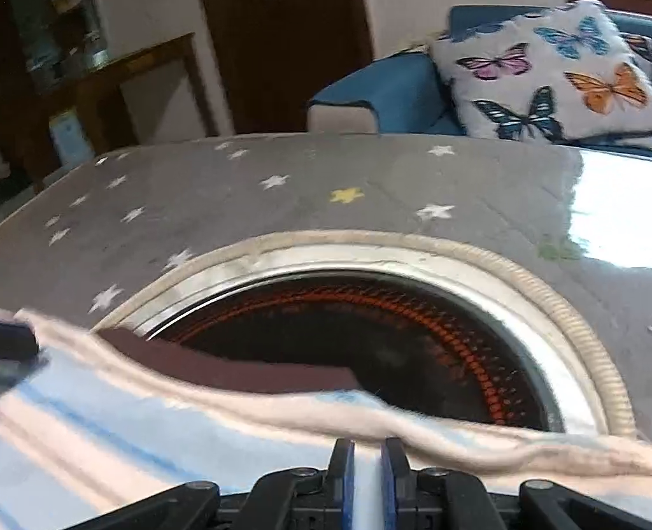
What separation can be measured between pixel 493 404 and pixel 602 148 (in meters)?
1.21

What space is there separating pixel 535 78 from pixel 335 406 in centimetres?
127.8

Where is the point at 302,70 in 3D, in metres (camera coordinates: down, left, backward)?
(-0.990, 0.130, -2.263)

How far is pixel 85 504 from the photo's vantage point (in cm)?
16.8

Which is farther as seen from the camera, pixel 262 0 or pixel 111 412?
pixel 262 0

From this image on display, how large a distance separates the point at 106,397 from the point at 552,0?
1848mm

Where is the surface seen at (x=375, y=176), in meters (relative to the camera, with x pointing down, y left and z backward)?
(-0.072, -0.039, -0.377)

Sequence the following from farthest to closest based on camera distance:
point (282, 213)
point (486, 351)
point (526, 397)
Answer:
point (282, 213) → point (486, 351) → point (526, 397)

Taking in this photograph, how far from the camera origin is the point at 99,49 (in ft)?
7.20

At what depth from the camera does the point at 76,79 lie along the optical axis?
5.794 feet

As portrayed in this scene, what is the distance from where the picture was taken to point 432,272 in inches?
10.10

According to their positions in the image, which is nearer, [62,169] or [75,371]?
[75,371]

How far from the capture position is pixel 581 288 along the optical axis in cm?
22.0

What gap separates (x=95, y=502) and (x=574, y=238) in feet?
0.95

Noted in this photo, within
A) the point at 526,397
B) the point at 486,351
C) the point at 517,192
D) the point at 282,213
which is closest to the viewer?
the point at 526,397

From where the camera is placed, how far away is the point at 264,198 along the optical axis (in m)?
0.38

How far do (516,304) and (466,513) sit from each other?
169mm

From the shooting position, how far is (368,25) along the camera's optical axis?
70.83 inches

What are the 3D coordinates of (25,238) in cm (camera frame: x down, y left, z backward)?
(-4.4, 35.1, -47.6)

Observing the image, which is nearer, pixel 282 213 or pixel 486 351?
pixel 486 351

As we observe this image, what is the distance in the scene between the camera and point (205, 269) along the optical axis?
311 mm

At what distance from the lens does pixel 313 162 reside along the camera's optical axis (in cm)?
42.9

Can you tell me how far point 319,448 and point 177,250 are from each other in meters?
0.22
